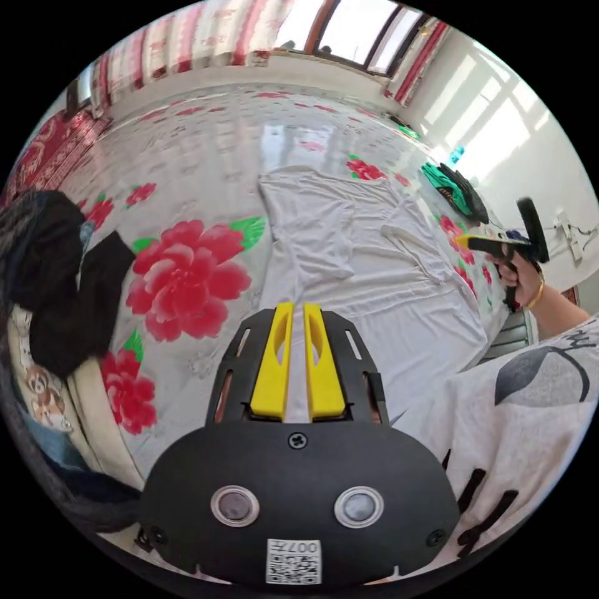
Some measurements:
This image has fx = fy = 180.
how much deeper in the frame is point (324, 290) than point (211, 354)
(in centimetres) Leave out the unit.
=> 5.0
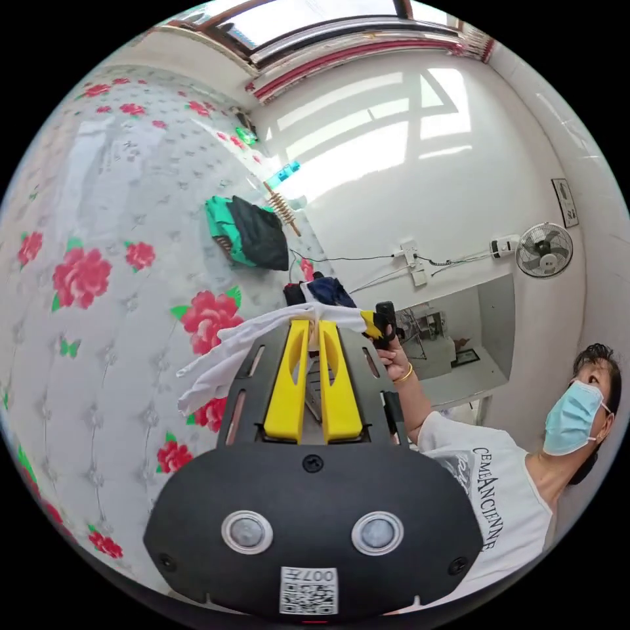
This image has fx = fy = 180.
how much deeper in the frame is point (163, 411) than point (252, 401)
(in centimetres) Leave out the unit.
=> 17.2
